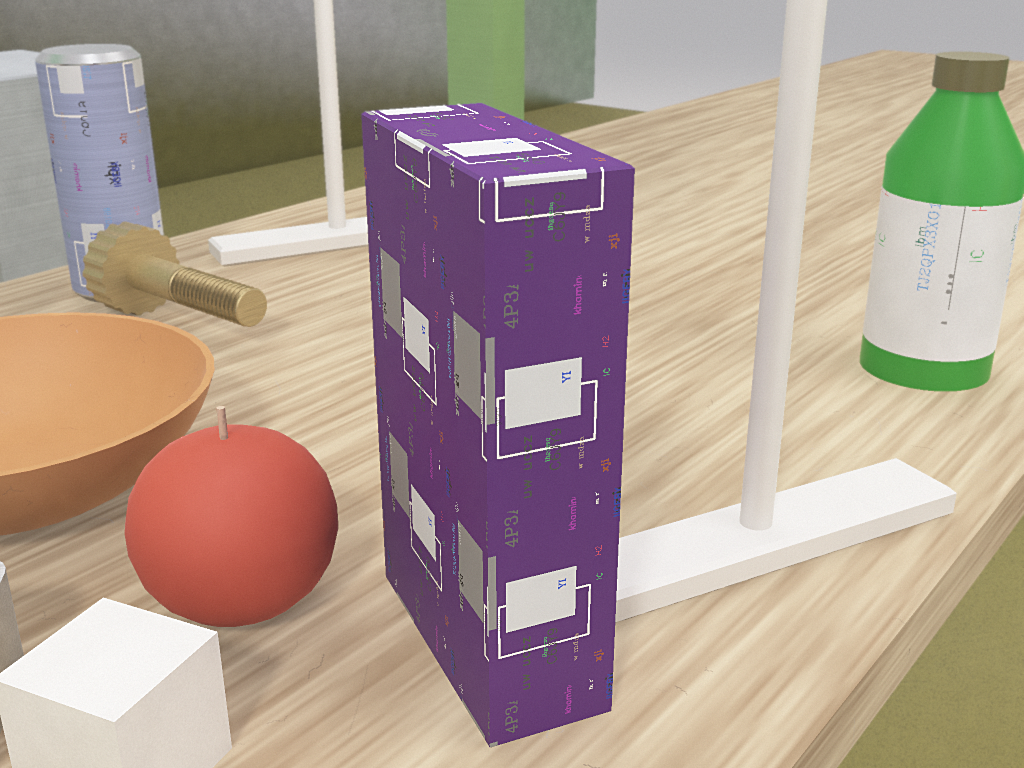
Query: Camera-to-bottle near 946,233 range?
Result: 49.2 centimeters
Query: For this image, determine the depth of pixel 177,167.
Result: 406.3 centimeters
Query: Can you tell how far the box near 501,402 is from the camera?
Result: 26.4 centimeters
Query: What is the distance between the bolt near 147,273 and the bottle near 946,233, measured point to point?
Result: 39.0 centimeters
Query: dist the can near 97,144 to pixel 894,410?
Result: 42.0 centimeters
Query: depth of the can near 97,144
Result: 59.4 centimeters
